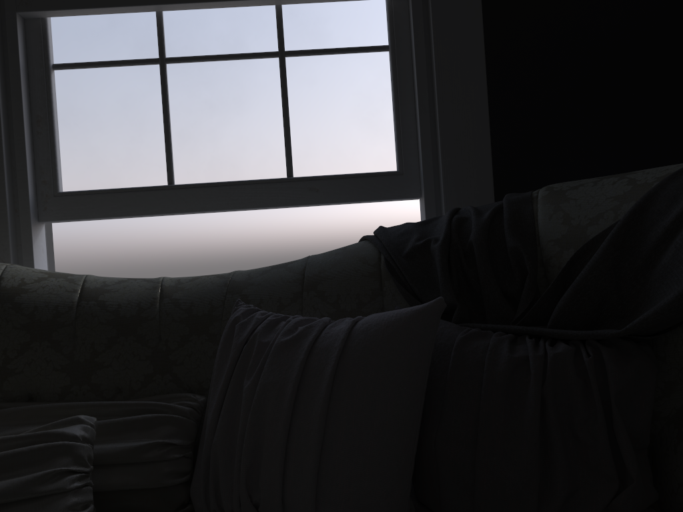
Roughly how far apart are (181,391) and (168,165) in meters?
0.98

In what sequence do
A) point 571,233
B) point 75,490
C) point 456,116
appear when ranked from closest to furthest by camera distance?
point 75,490, point 571,233, point 456,116

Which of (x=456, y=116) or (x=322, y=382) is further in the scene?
(x=456, y=116)

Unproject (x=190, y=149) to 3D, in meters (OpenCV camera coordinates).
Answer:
(-0.54, -0.43, 2.13)

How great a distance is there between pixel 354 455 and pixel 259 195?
1.25m

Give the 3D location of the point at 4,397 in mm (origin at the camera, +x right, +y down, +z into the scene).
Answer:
(-809, 310, 1418)

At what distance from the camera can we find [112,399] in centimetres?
144

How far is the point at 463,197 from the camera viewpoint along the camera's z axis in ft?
6.72

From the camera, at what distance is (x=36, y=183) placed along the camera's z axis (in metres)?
2.09

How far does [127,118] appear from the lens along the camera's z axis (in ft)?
6.96

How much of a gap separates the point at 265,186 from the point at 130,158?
499 mm

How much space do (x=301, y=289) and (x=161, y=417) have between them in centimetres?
46

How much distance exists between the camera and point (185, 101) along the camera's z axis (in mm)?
2129

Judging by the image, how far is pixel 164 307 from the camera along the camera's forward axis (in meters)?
1.53

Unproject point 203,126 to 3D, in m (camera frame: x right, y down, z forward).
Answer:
(-0.50, -0.51, 2.13)

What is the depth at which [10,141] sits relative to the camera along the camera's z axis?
2.05 m

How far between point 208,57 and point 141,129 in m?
0.35

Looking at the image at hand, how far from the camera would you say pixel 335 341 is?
3.83 feet

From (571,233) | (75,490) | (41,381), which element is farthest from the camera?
(41,381)

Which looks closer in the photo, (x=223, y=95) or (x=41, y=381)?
(x=41, y=381)

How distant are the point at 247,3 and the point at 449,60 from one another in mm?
737

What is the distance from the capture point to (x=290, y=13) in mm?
2137

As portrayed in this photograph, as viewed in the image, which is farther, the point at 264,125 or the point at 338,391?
the point at 264,125
